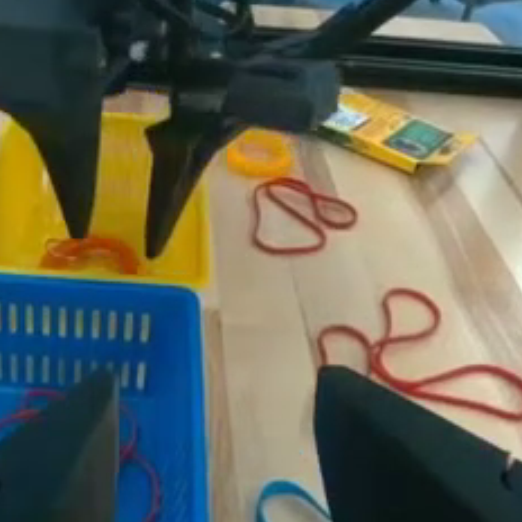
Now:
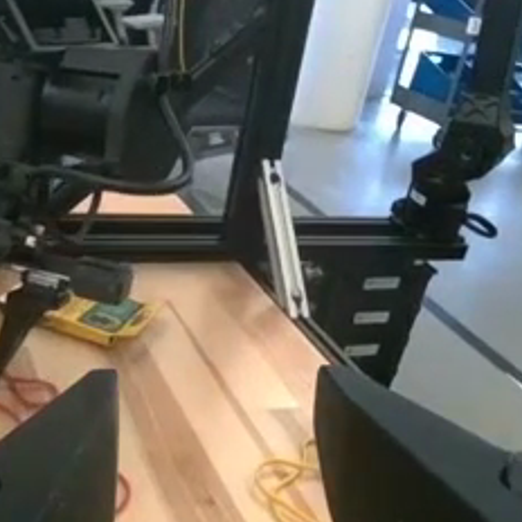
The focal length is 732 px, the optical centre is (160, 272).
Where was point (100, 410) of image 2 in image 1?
on the gripper
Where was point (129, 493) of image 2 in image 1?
[438, 319]
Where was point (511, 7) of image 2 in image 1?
out of view
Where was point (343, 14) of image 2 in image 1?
out of view
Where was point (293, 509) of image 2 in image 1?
out of view
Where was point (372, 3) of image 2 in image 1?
out of view
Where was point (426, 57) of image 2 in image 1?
out of view
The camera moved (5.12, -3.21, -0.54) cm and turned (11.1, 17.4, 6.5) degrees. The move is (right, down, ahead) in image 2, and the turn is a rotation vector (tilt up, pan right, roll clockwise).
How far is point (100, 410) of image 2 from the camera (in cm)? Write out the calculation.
Match in image 1: it moves with the camera, so can't triangulate
Estimated depth ≈ 8.8 cm
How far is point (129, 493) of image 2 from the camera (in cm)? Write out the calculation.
Match in image 1: (438, 319)
Lens distortion: small
Corrected for the turn = (438, 319) rotated by (-11.1, -17.4, -6.5) degrees = (219, 439)
Shift in x = 219 - 129 = 90 px
Pixels from centre = 219 - 160 = 59 px
Depth = (focal length * move right - pixels from centre * move ahead) / shift = (732 * 5.12 - 59 * (-0.54)) / 90 = (3747.84 - (-31.86)) / 90 = 3779.7 / 90 = 42.0 cm
